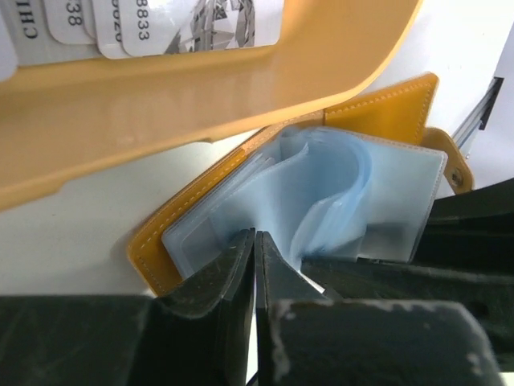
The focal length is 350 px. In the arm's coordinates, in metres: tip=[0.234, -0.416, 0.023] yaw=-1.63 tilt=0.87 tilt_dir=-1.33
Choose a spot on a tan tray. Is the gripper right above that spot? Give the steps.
Tan tray: at (27, 132)
Spot straight below the gripper: (233, 220)
Offset right in the picture ≈ -0.066 m
Offset up in the picture ≈ 0.079 m
Picture right, in the arm's axes = (cos(yaw), sin(yaw)) = (cos(-1.63), sin(-1.63)) = (-0.059, -0.998)
Picture up, in the arm's axes = (-sin(yaw), cos(yaw)) = (0.998, -0.059)
Move = offset right × picture right + offset up × picture up = -0.066 × (-0.059, -0.998) + 0.079 × (0.998, -0.059) = (0.083, 0.061) m
Goal = tip + move = (0.234, -0.416) + (0.083, 0.061) = (0.317, -0.355) m
Distance to move = √(0.083² + 0.061²) = 0.103 m
Lined up (within 0.02 m)? 0.103 ≥ 0.02, so no
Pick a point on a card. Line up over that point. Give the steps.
Card: at (105, 30)
Spot straight below the gripper: (233, 220)
Offset right in the picture ≈ -0.041 m
Offset up in the picture ≈ 0.088 m
Picture right, in the arm's axes = (cos(yaw), sin(yaw)) = (cos(-1.63), sin(-1.63)) = (-0.059, -0.998)
Picture up, in the arm's axes = (-sin(yaw), cos(yaw)) = (0.998, -0.059)
Move = offset right × picture right + offset up × picture up = -0.041 × (-0.059, -0.998) + 0.088 × (0.998, -0.059) = (0.090, 0.036) m
Goal = tip + move = (0.234, -0.416) + (0.090, 0.036) = (0.324, -0.380) m
Distance to move = √(0.090² + 0.036²) = 0.097 m
Lined up to begin with (within 0.02 m)? 0.097 ≥ 0.02, so no
